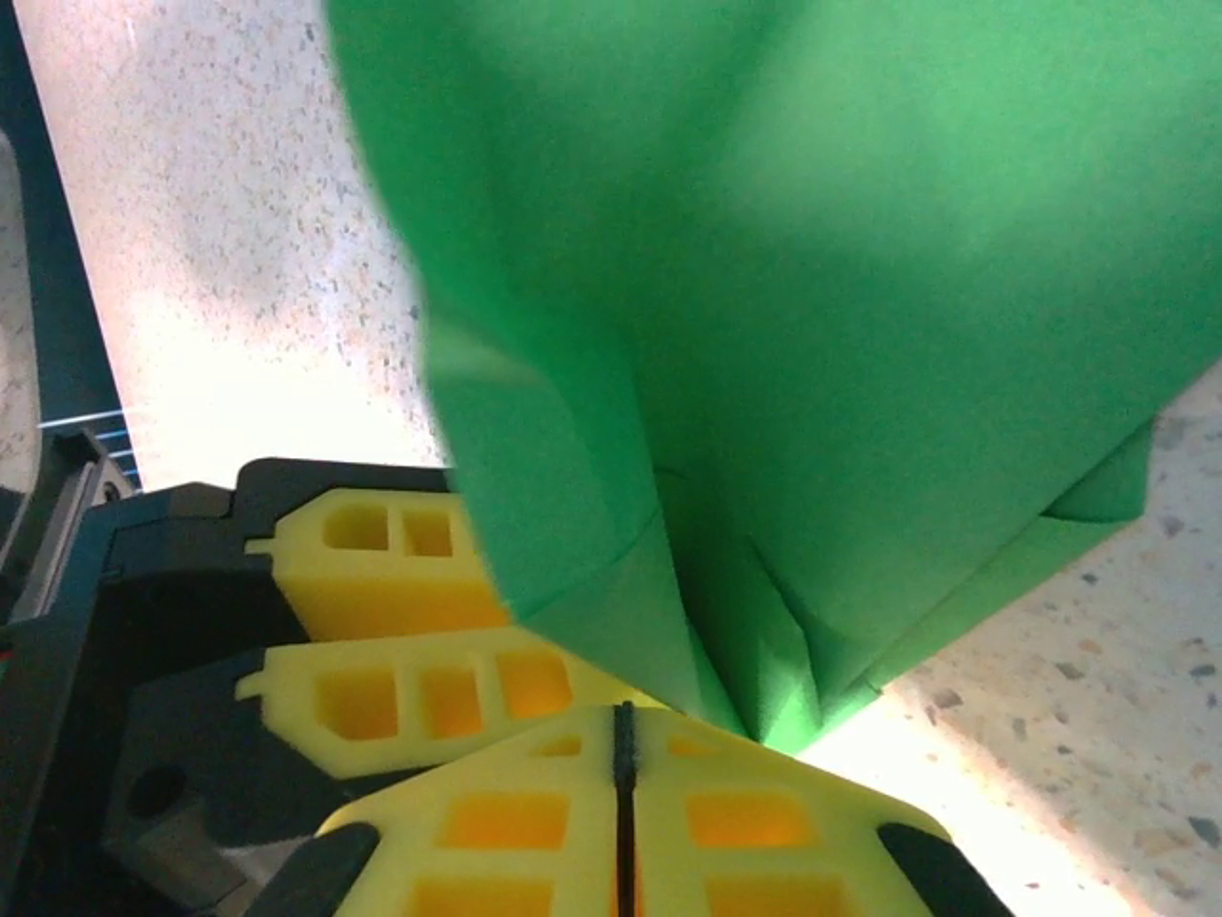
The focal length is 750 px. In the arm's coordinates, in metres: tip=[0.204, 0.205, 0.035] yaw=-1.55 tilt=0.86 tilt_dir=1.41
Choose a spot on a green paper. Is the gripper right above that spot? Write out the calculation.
Green paper: at (850, 268)
Spot straight below the gripper: (738, 676)
Offset right in the image ~ 0.013 m
Offset up in the image ~ 0.057 m
Image right, in the arm's axes = (cos(yaw), sin(yaw)) = (cos(-1.55), sin(-1.55)) = (0.021, -1.000)
Image up, in the arm's axes = (-sin(yaw), cos(yaw)) = (1.000, 0.021)
Move = offset right * image right + offset up * image up = 0.013 * (0.021, -1.000) + 0.057 * (1.000, 0.021) = (0.057, -0.012) m
Goal = tip + move = (0.204, 0.205) + (0.057, -0.012) = (0.261, 0.193) m
Distance to move = sqrt(0.057**2 + (-0.012)**2) = 0.058 m
Lined up (within 0.02 m)? 0.058 >= 0.02, so no
